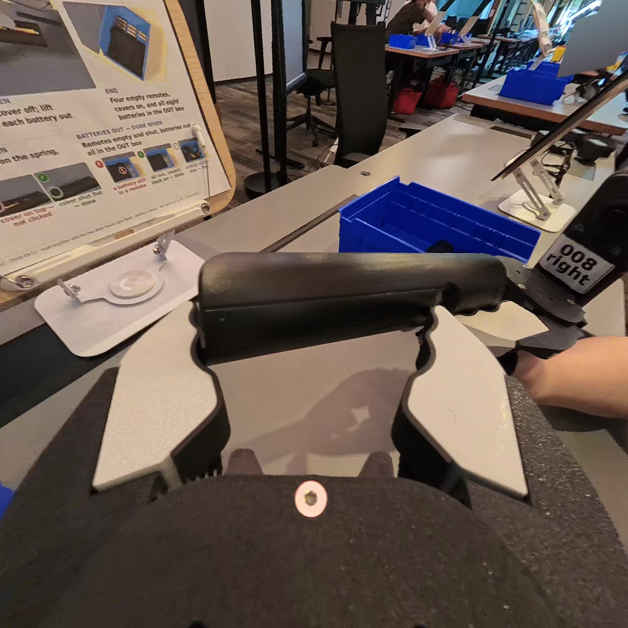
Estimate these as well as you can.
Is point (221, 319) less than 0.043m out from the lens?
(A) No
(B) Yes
A
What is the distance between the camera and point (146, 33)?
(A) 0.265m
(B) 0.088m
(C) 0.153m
A
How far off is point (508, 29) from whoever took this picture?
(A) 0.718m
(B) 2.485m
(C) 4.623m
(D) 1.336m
C
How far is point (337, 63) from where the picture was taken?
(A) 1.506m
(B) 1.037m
B
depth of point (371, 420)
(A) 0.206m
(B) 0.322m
B
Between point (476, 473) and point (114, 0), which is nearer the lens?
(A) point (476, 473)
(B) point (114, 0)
A
